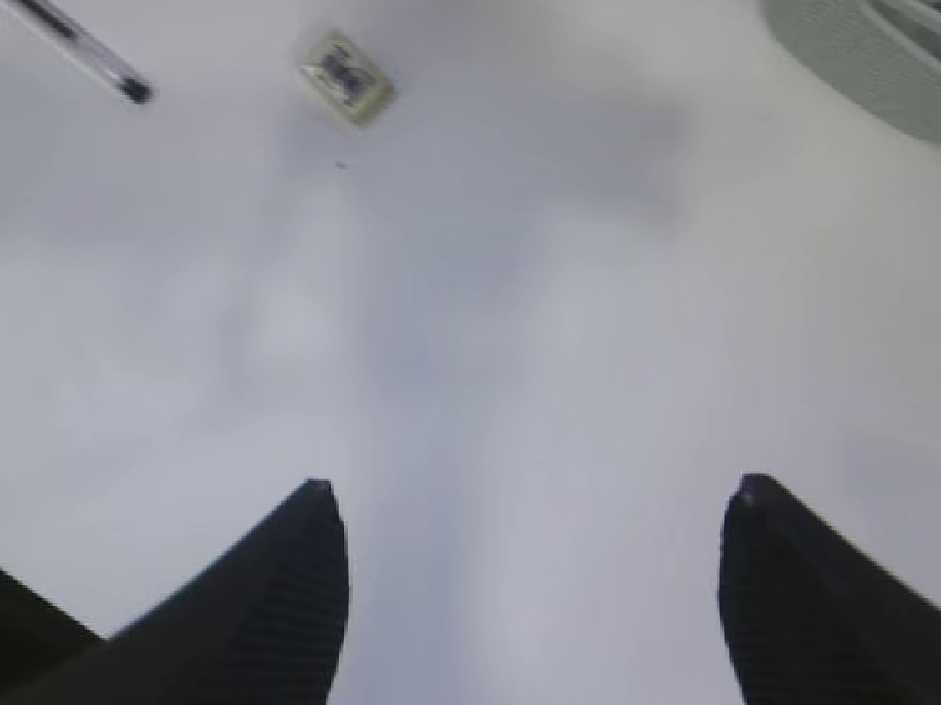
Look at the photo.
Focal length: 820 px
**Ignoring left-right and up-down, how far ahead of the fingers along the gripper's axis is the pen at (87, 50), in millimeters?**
About 263 mm.

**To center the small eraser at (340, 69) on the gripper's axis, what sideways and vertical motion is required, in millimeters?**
73 mm left, 31 mm up.

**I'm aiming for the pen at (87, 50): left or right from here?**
Left.

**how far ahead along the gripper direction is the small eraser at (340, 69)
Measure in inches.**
About 10.0 in.

